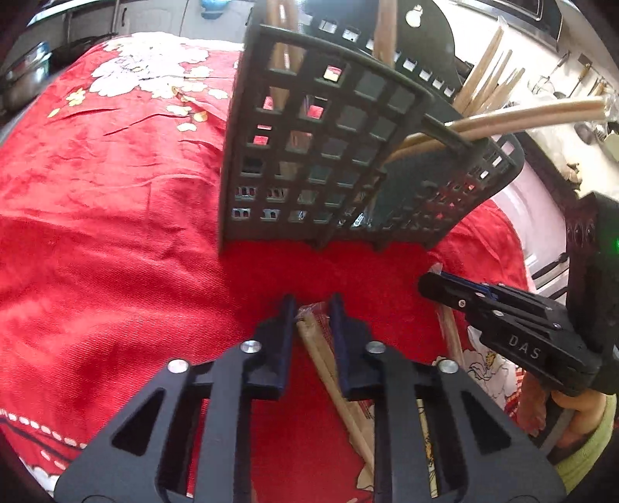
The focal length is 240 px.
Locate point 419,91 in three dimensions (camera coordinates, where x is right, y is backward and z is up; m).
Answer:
(0.039, -0.063, 0.054)

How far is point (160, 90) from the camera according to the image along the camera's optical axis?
0.559 ft

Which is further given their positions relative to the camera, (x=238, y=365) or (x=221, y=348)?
(x=221, y=348)

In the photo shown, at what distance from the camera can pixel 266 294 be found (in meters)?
0.115

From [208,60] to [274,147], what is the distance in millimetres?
285

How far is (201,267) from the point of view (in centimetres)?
10.9

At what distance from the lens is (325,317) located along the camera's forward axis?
117 millimetres

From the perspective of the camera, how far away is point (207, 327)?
0.313 ft

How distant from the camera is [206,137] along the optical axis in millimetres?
156

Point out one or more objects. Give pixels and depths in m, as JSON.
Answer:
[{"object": "red flowered tablecloth", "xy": [115, 231], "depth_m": 0.093}, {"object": "dark plastic lattice utensil holder", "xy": [325, 154], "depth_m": 0.088}]

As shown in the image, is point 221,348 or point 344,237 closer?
point 221,348

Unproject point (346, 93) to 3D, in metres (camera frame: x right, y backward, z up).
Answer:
(0.012, -0.063, 0.048)

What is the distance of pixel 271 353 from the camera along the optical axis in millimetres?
77

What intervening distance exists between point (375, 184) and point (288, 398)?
0.108m

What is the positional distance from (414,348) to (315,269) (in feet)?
0.264

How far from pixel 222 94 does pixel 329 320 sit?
0.759ft

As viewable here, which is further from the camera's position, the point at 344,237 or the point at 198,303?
the point at 344,237

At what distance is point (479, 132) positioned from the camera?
0.273ft
